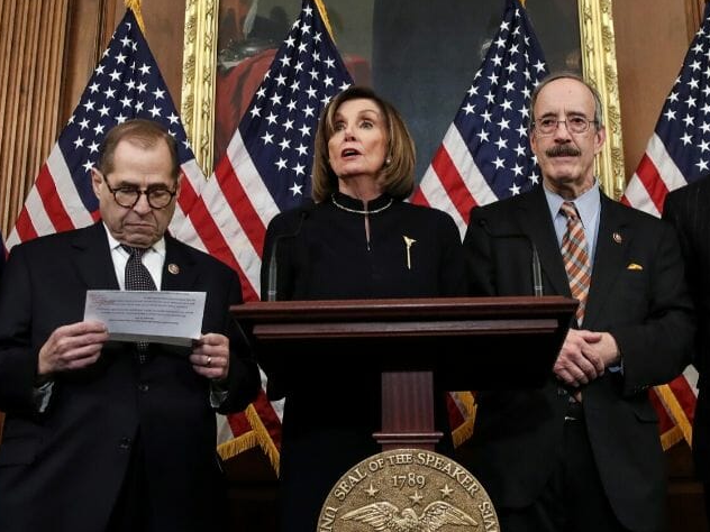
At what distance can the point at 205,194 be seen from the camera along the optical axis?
4.09 meters

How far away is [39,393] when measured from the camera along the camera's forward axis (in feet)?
7.64

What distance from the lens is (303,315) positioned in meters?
1.81

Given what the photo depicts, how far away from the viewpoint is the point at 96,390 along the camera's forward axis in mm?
2372

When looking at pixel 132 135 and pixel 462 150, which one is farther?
pixel 462 150

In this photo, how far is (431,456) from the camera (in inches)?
70.3

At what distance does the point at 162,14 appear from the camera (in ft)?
15.5

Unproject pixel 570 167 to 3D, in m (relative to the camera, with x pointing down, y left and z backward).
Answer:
(-0.26, -0.58, -2.68)

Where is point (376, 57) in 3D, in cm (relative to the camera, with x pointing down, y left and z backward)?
(-96, -10, -461)

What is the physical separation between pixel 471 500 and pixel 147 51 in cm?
313

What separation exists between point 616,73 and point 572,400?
8.24ft

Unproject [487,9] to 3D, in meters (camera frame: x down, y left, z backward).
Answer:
(-1.19, -0.61, -4.66)

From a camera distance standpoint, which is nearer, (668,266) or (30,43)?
(668,266)

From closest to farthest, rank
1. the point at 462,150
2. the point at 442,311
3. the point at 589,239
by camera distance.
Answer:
1. the point at 442,311
2. the point at 589,239
3. the point at 462,150

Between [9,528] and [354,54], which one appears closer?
[9,528]

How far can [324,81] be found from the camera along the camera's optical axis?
4298 mm

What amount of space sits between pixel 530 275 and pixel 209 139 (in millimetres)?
2297

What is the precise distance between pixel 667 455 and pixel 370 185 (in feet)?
6.83

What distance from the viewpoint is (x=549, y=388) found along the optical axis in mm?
2394

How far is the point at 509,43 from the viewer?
14.1 ft

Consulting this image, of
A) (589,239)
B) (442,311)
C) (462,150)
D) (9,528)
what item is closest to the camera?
(442,311)

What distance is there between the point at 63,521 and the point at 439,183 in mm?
2287

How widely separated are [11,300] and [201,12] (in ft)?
8.20
